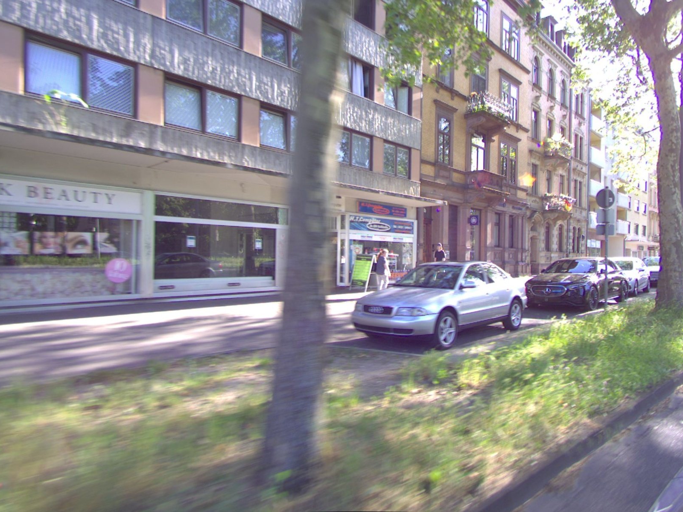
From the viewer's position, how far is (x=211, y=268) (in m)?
17.8

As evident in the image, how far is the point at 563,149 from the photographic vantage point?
1140 inches

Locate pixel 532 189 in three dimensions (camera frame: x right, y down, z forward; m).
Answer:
(13.02, -4.33, 28.13)

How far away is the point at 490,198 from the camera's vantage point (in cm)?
2357

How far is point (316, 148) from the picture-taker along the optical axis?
2.23 meters

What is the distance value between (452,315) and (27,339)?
696 centimetres

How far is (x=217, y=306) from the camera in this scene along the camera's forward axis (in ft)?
35.9

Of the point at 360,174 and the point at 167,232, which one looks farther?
the point at 167,232

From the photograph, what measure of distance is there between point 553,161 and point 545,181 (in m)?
2.17

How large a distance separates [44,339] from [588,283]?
1222 centimetres

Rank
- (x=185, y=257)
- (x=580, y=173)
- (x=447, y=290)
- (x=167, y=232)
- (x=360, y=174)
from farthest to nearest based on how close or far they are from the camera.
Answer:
1. (x=580, y=173)
2. (x=167, y=232)
3. (x=185, y=257)
4. (x=360, y=174)
5. (x=447, y=290)

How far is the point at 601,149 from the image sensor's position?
3643 centimetres

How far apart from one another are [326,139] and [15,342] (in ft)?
23.6

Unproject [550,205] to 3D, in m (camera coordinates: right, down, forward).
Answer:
(14.59, -3.42, 28.79)

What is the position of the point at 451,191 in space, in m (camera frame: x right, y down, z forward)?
(5.61, -3.13, 21.24)

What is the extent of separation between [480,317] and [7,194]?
10.2 metres

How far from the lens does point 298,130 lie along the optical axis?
2.23 metres

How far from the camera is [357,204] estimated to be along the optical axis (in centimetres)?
1665

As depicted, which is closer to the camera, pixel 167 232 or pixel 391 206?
pixel 391 206

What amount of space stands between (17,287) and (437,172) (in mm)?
16478

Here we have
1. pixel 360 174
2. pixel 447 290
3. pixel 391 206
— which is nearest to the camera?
pixel 447 290

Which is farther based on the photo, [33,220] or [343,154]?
[33,220]

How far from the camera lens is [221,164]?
1109cm
